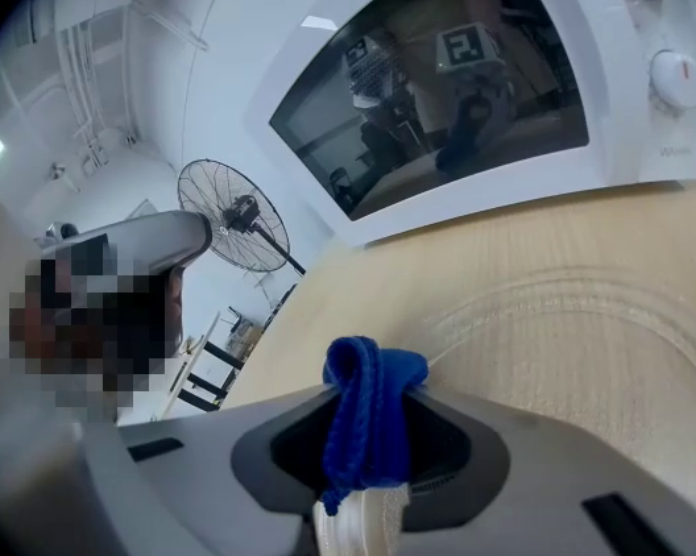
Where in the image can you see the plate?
(607,353)

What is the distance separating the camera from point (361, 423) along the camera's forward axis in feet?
0.25

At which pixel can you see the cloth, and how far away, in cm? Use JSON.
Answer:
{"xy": [373, 366], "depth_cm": 9.6}

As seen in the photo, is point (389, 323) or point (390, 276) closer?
point (389, 323)

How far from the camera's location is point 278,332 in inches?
13.04

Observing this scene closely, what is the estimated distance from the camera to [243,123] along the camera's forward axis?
0.22 m

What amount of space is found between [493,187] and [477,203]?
0.02 meters

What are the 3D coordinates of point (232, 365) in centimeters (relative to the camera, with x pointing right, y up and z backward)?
(-98.4, -71.5, -149.8)

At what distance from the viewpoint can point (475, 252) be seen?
16.0 centimetres

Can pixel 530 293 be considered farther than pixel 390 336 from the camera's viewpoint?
No

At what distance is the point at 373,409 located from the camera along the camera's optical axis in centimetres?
8.2

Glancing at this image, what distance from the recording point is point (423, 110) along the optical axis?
13.2cm

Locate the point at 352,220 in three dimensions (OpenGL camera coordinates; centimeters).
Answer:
(0.6, 8.1, -27.6)

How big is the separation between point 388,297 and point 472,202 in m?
0.13

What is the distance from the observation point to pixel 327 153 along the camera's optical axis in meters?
0.21

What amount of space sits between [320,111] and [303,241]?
166.8 centimetres

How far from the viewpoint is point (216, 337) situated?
2.28 meters

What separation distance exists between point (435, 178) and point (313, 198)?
0.17m

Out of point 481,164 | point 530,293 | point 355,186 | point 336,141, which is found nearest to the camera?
point 530,293
